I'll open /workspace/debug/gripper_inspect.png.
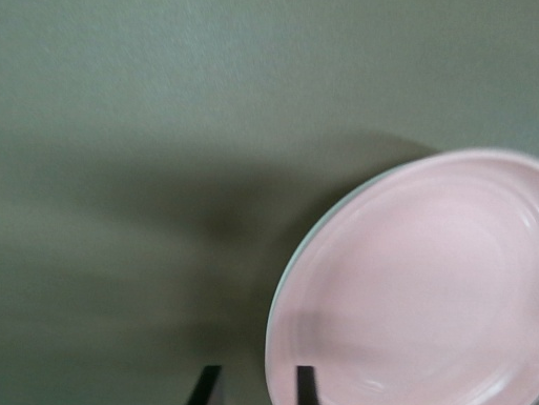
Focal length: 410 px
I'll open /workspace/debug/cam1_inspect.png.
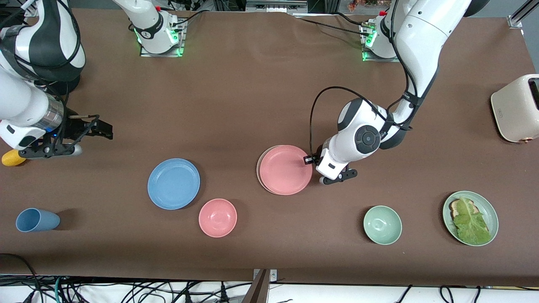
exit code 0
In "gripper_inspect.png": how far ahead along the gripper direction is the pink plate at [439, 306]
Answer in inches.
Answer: 3.3
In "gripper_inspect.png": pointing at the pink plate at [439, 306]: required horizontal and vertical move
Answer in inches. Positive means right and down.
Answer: [4.1, -0.5]
